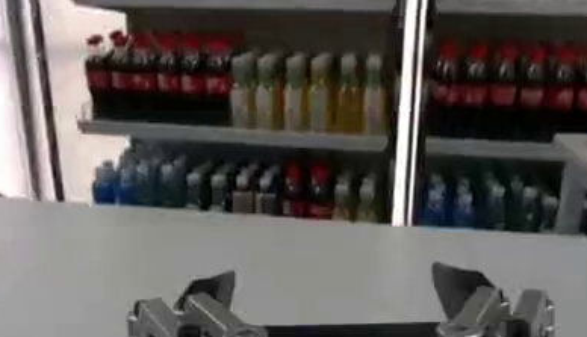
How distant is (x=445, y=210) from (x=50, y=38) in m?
1.744

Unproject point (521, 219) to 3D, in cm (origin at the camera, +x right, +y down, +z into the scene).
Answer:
(60.5, 13.6, 128.9)

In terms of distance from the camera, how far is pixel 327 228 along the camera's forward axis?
58.6cm

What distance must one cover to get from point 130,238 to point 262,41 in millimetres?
1194

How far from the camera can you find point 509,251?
1.733ft

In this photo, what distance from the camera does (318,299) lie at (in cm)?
43.7

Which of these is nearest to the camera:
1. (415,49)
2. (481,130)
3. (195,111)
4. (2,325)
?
(2,325)

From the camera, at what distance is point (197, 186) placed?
1463mm

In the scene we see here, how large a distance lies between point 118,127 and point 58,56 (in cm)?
92.6

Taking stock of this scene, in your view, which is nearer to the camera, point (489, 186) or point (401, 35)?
point (401, 35)

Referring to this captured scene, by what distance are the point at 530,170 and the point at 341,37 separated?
2.330 feet

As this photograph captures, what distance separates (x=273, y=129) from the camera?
1.379m

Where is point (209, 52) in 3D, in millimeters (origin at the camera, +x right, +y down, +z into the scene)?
(-227, -317, 1390)

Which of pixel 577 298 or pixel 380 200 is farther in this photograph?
pixel 380 200

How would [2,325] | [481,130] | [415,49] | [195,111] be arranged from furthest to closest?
[195,111]
[481,130]
[415,49]
[2,325]

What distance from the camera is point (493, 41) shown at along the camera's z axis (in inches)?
57.90

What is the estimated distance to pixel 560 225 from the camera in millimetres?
1097

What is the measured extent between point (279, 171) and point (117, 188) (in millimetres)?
482

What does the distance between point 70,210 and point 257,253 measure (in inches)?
10.60

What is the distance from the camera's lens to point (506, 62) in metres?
1.232

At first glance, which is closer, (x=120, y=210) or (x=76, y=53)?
(x=120, y=210)

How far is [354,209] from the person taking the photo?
1390 millimetres

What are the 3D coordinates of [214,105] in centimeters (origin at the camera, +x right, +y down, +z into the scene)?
(-22.0, -17.8, 142.8)
